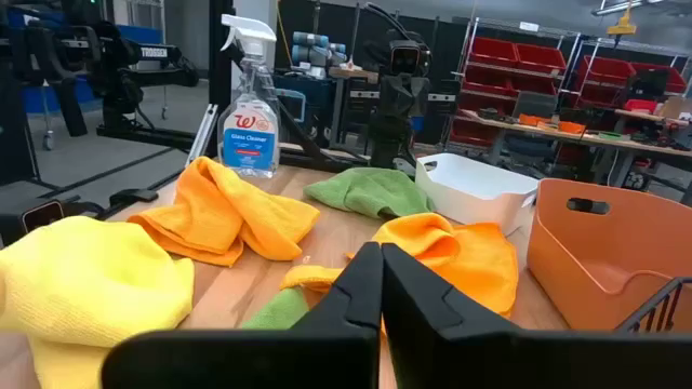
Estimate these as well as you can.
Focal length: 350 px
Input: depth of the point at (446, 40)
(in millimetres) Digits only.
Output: 3738
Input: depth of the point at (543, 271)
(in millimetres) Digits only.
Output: 423
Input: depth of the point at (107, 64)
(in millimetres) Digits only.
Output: 691
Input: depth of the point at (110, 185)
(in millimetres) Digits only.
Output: 2489
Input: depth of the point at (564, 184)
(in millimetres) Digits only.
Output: 477
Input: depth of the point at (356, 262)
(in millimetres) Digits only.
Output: 90
